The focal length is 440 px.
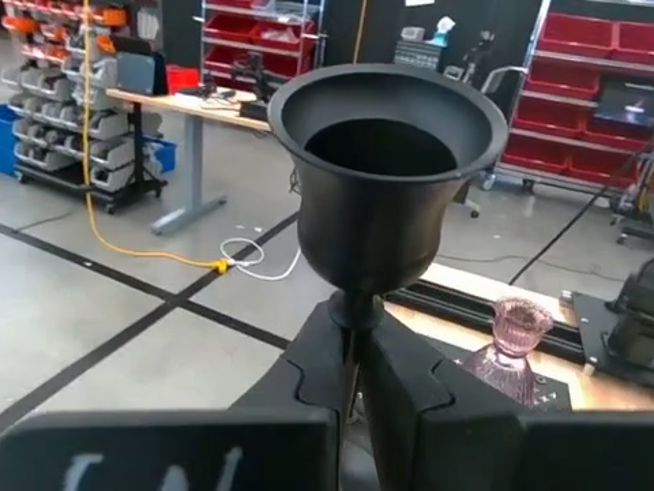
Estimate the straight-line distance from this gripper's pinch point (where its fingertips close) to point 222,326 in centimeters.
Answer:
192.1

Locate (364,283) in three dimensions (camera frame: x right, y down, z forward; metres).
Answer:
(0.007, 0.007, 0.085)

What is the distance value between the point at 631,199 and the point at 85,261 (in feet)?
13.47

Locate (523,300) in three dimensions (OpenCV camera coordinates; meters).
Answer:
(0.142, 0.040, 0.323)

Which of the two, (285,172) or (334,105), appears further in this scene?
(285,172)

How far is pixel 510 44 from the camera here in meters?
4.00

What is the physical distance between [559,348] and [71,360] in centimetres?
165.5

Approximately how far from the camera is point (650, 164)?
11.733 feet

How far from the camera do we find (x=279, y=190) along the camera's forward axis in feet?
11.71

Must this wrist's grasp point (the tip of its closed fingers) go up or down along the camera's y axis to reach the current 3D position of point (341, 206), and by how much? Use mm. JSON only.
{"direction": "up", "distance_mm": 26}

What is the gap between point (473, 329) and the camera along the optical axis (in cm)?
67.5

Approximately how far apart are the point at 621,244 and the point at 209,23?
4.45 metres

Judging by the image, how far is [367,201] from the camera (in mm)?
71

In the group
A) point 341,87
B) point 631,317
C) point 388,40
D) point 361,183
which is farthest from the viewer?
point 388,40

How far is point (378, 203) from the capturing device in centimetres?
7.1

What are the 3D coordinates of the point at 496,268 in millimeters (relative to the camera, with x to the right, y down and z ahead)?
(1066, 142, 2812)

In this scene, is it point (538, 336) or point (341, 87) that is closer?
point (341, 87)

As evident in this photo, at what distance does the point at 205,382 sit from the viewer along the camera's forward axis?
1.63 m

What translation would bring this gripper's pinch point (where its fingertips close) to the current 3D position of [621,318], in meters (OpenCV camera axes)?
(0.408, 0.083, 0.519)

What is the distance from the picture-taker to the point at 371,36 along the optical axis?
4447 mm

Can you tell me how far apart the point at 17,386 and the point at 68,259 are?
2.948 feet

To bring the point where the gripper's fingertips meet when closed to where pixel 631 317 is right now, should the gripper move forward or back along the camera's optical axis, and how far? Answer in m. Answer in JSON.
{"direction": "forward", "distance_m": 0.501}

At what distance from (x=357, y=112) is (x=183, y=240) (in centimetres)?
263.9

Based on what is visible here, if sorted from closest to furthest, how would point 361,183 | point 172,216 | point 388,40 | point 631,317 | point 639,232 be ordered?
point 361,183 < point 631,317 < point 172,216 < point 639,232 < point 388,40

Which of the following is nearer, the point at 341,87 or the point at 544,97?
the point at 341,87

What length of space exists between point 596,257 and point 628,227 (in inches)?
28.64

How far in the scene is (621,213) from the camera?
3807 mm
